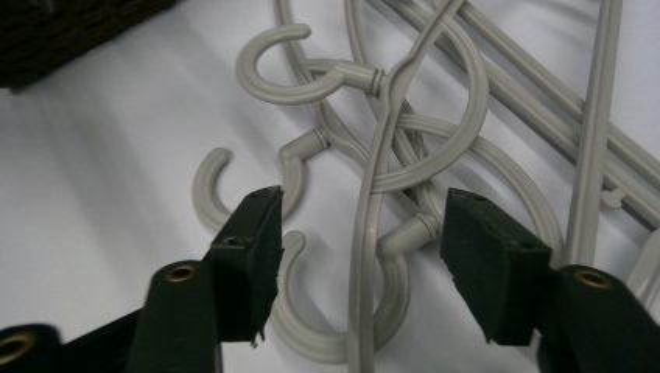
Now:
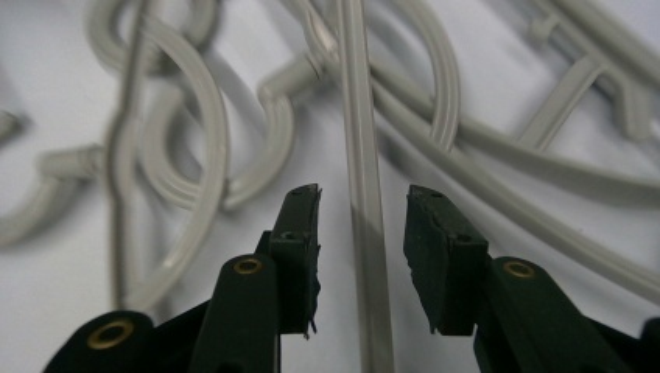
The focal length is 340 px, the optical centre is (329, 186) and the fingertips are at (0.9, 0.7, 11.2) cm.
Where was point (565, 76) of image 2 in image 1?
[648, 241]
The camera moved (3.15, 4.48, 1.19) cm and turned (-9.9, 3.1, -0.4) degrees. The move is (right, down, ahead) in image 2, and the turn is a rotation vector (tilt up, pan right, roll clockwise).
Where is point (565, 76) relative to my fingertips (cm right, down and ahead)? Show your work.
In image 1: (648, 241)
Lens distortion: small
With the camera's turn undone = (648, 241) rotated by (9.9, -3.1, 0.4) degrees = (611, 183)
Shift in y = 183 − 76 = 107 px
Pixels from centre = 183 − 186 = -3 px
Depth = (focal length × move down − pixels from centre × move ahead) / shift = (340 × 4.48 − (-3) × 1.19) / 107 = (1523.2 − (-3.57)) / 107 = 1526.77 / 107 = 14.3 cm
Right of the camera = (x − centre x) × depth / focal length = (565 − 329) × 14.3 / 340 = 9.9 cm
Down from the camera = (y − centre y) × depth / focal length = (76 − 186) × 14.3 / 340 = -4.6 cm
From the fingertips = (right, down, depth) − fingertips = (9.9, -4.6, 14.3) − (0.9, 0.7, 11.2) = (9.0, -5.3, 3.1) cm
Between the fingers? no
